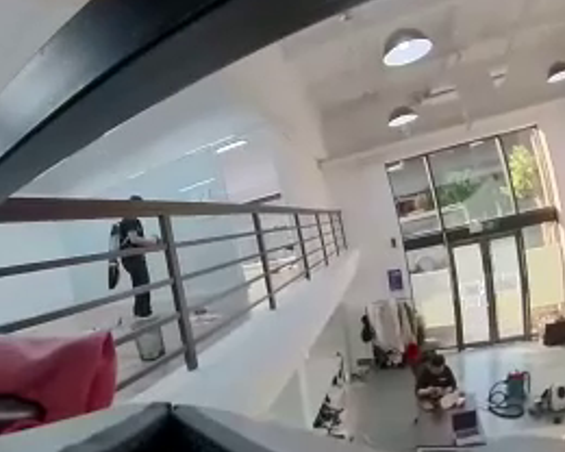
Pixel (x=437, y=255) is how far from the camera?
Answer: It's roughly 6.76 metres from the lens.
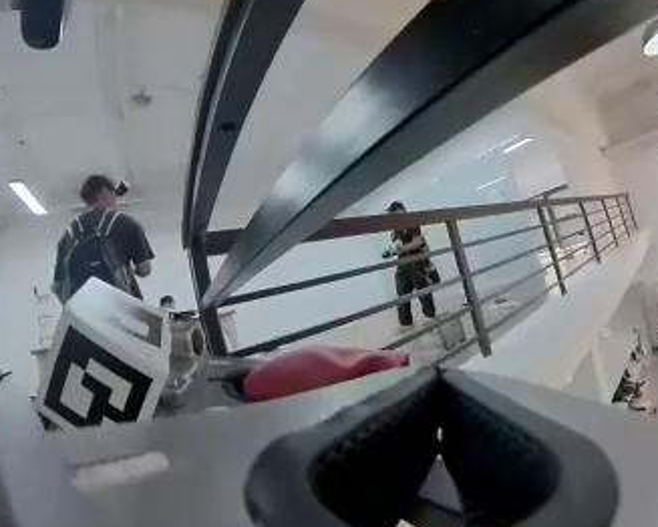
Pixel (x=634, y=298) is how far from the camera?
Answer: It's roughly 4.23 metres from the lens.
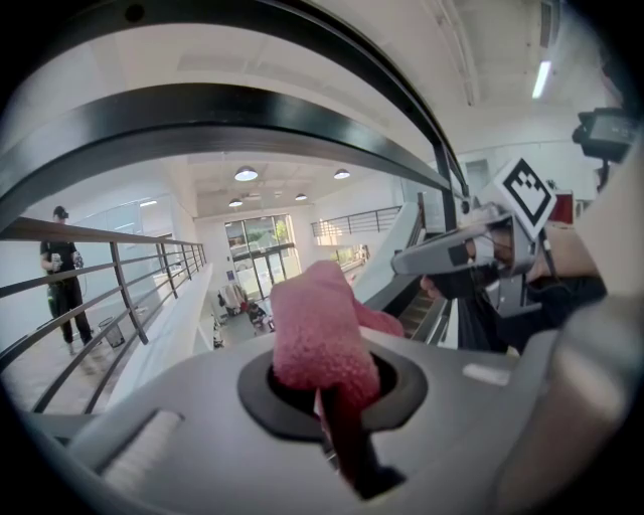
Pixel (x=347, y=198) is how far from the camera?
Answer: It's roughly 6.24 metres from the lens.
